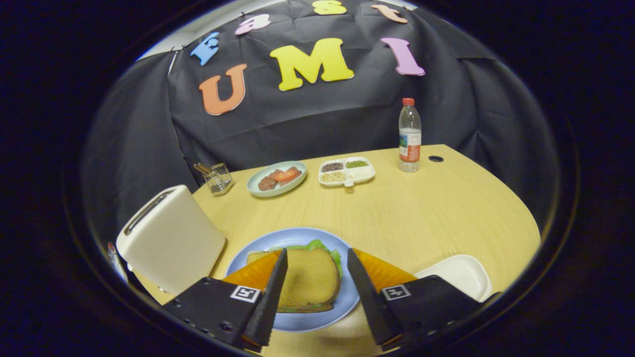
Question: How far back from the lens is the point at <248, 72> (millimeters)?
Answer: 546 mm.

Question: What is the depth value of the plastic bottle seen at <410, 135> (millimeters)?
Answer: 356 mm.

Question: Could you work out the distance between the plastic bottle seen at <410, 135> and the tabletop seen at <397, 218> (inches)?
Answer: 9.8 in.

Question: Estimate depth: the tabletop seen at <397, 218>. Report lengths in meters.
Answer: 0.271 m.

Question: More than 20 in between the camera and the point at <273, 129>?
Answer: Yes.

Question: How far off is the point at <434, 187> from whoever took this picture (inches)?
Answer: 13.0 in.

